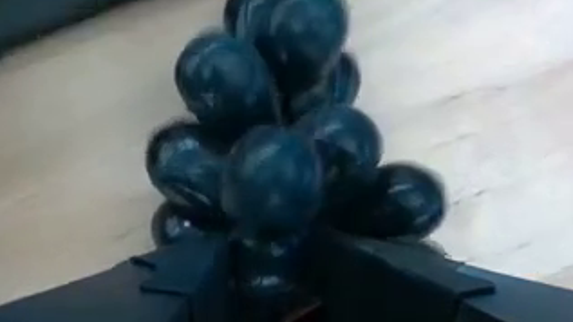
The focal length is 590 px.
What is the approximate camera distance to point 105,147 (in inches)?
5.58

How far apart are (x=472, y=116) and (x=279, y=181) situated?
72 millimetres

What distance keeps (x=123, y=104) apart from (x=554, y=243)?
0.11 metres

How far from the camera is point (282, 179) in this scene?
9.8 cm

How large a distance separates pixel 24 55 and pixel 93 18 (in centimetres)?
1.9

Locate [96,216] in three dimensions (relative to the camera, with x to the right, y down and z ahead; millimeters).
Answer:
(-47, 14, 141)

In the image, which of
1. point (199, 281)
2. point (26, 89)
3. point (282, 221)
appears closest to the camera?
point (199, 281)

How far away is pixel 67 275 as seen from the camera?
0.462ft

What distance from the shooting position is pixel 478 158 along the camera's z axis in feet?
0.50

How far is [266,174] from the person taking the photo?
9.8 centimetres

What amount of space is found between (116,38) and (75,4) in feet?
0.05

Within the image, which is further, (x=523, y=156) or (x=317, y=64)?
(x=523, y=156)

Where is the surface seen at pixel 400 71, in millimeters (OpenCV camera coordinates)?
(28, -22, 149)

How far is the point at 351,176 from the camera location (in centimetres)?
11.6

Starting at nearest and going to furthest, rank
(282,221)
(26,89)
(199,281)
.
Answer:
(199,281), (282,221), (26,89)

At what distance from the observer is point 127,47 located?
14.2cm

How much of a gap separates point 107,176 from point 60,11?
0.04 meters

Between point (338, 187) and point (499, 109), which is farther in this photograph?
point (499, 109)

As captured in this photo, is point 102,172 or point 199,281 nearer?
point 199,281

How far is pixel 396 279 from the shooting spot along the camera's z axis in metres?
0.08

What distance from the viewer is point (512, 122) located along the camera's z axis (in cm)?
15.2

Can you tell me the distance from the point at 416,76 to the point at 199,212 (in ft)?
0.22

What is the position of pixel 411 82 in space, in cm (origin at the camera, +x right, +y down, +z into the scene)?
(3.0, -1.9, 15.0)
